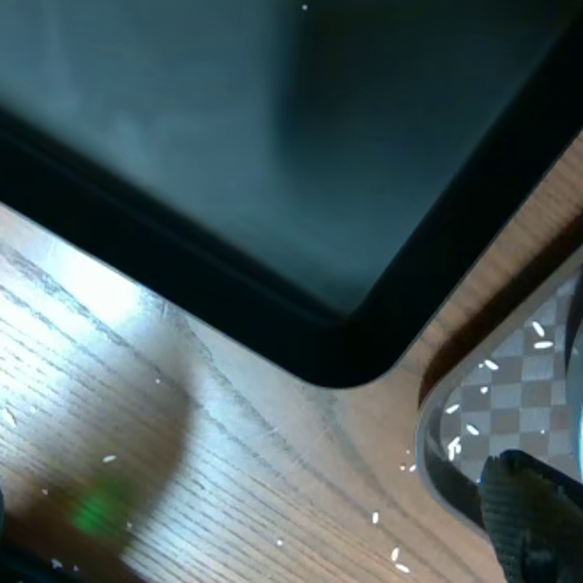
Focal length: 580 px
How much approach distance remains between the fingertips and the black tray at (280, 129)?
148 millimeters
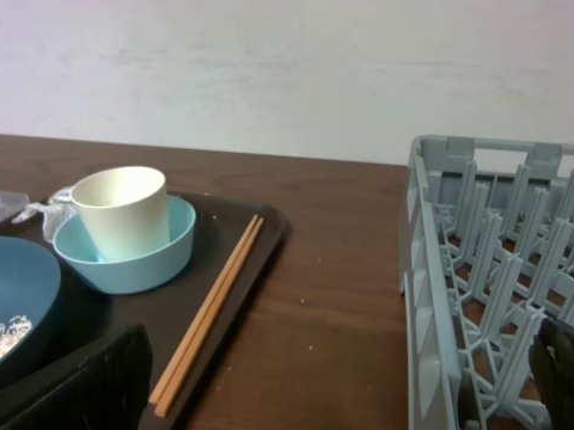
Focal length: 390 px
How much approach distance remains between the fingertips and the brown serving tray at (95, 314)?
184 millimeters
